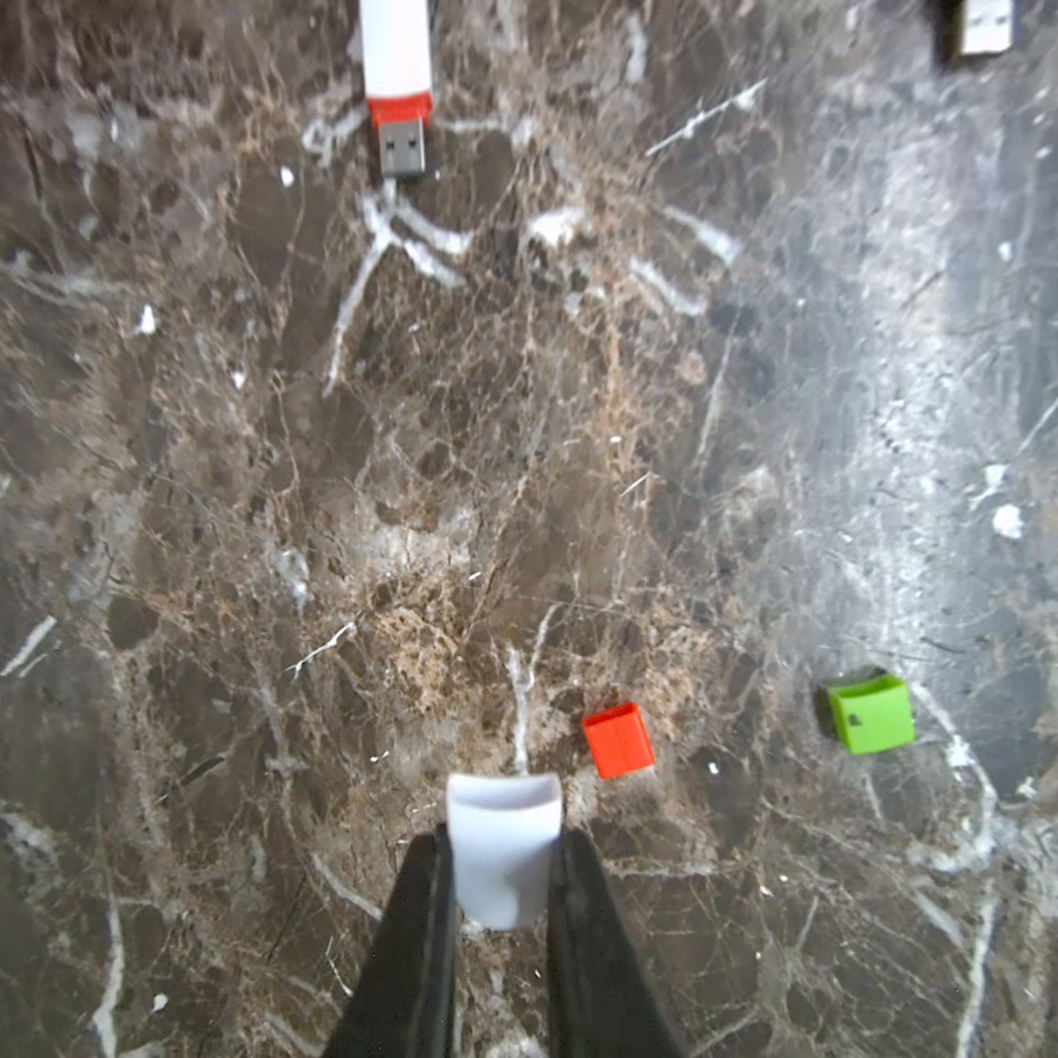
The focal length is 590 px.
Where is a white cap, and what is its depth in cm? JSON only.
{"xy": [500, 812], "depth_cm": 8.9}
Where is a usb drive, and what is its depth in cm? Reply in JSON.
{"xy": [397, 55], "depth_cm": 15.6}
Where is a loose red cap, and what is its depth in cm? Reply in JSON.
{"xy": [619, 741], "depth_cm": 17.2}
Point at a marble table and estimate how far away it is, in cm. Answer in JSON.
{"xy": [119, 503], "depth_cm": 18.2}
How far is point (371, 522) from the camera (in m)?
0.178
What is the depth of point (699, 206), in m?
0.162
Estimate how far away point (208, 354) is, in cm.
17.5
